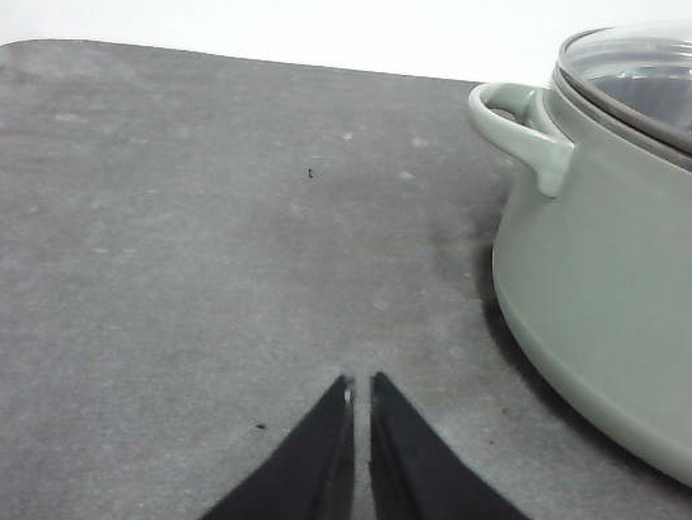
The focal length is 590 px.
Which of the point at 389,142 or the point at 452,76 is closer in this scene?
the point at 389,142

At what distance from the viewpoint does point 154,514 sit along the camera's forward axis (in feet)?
0.74

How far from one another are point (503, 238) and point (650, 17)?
52.5cm

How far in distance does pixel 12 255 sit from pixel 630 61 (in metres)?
0.36

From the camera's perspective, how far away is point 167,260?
0.36 metres

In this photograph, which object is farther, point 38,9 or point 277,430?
point 38,9

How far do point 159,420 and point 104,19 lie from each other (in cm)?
57.3

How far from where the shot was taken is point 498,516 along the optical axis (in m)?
0.06

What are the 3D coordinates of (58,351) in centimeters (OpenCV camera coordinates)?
(-13.5, 4.3, 28.9)

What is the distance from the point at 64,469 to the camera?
0.24 metres

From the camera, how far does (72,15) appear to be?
677mm

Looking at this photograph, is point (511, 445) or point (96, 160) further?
point (96, 160)

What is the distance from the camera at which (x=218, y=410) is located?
0.27m

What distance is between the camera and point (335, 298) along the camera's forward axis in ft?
1.11

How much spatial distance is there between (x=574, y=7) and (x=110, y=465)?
66.2 centimetres

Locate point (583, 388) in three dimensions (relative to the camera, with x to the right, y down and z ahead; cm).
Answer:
(9.9, 5.3, 24.7)

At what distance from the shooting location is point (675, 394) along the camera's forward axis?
0.694ft
